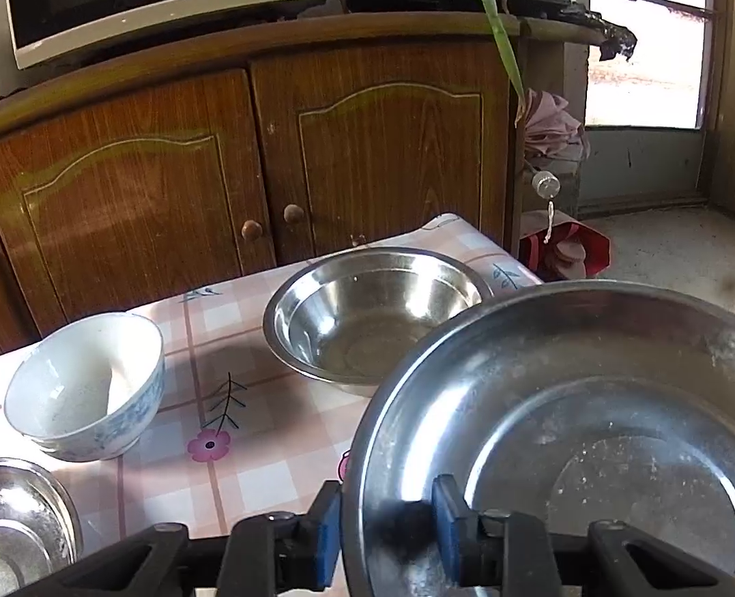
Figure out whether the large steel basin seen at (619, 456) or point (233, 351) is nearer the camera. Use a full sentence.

Of point (233, 351) and the large steel basin seen at (619, 456), the shallower in depth is the large steel basin seen at (619, 456).

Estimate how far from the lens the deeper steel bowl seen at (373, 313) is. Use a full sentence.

Measured from the camera, the deeper steel bowl seen at (373, 313) is 418 mm away.

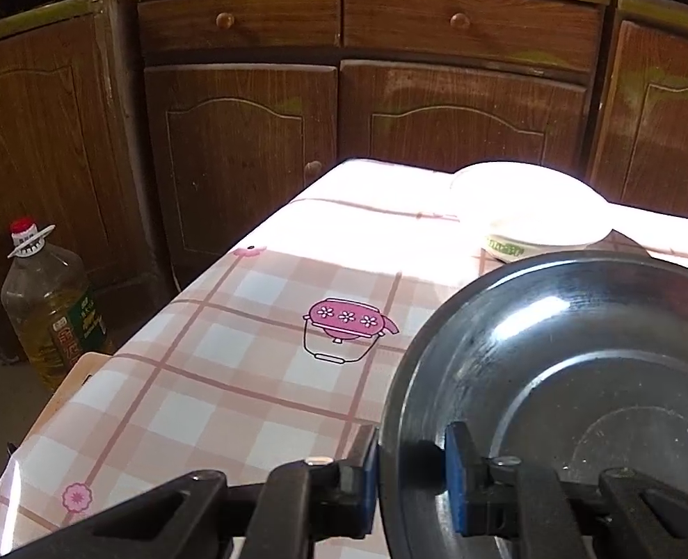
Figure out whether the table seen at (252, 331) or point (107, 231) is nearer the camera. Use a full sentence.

Of point (107, 231) and the table seen at (252, 331), the shallower in depth is the table seen at (252, 331).

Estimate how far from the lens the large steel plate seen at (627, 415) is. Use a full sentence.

Measured from the camera, the large steel plate seen at (627, 415) is 168 mm away.

